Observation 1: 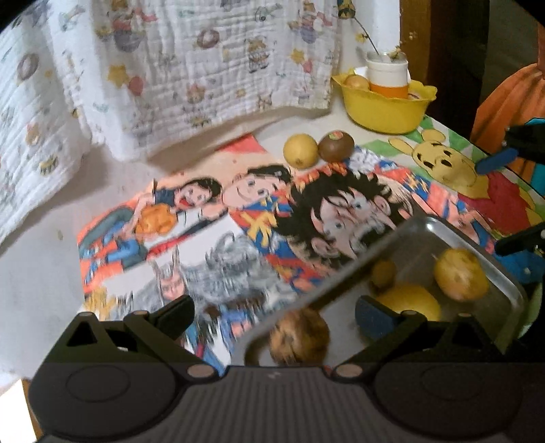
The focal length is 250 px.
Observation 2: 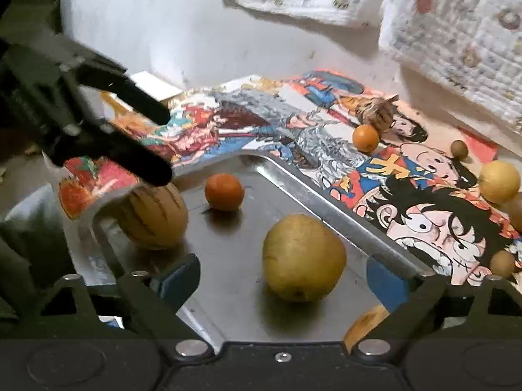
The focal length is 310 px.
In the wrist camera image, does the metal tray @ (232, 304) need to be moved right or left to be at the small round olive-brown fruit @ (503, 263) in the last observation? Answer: right
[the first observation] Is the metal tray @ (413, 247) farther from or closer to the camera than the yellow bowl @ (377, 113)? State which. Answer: closer
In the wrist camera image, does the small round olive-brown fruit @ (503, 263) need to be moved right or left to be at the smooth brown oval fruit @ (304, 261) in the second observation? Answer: left
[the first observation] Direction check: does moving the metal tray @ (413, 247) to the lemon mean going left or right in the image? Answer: left
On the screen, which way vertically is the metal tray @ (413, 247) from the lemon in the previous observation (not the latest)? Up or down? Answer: down
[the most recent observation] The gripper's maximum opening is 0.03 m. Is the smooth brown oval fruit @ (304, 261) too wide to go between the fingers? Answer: yes
